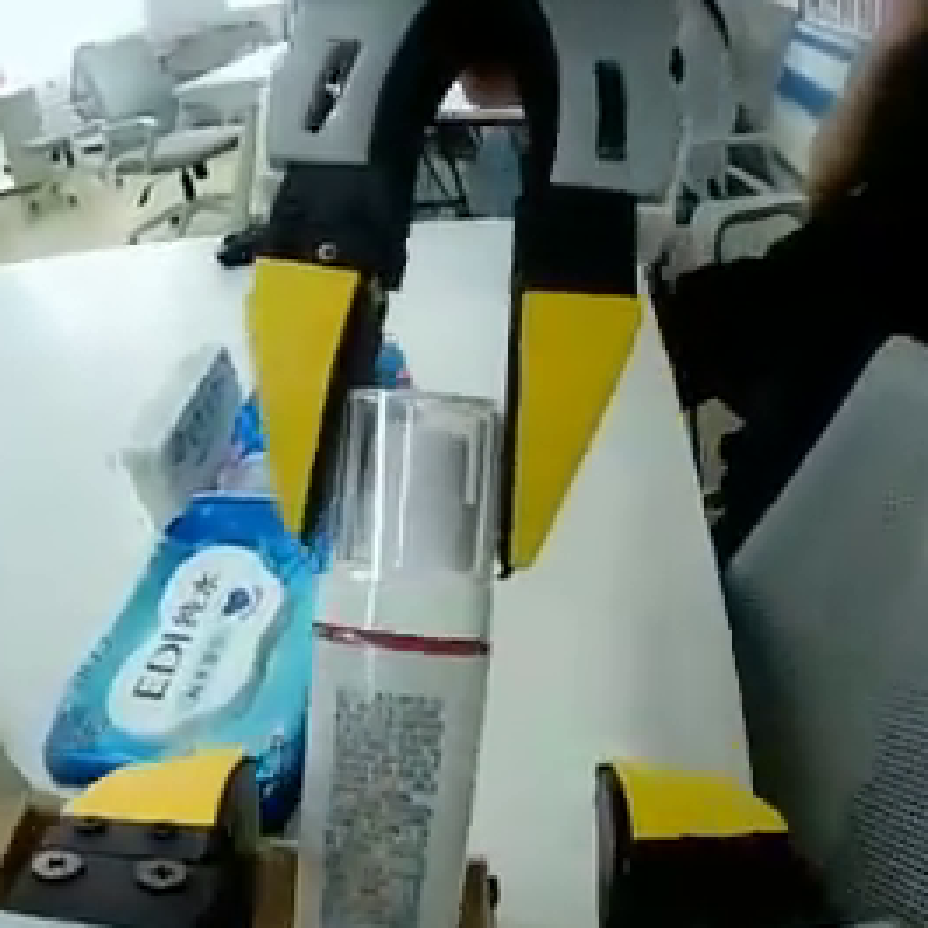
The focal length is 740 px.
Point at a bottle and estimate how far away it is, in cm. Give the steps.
Pixel: (400, 646)
Endpoints: (308, 704), (480, 717)
Size in the image = sqrt((480 - 308)^2 + (717 - 704)^2) = 172 px
True size ≈ 2.8 cm
Distance from the camera = focal length * true size / size in the image = 740 * 2.8 / 172 = 12.0 cm
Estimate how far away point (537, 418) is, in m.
0.12
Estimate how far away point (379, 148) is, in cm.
13.6
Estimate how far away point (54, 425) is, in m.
0.54
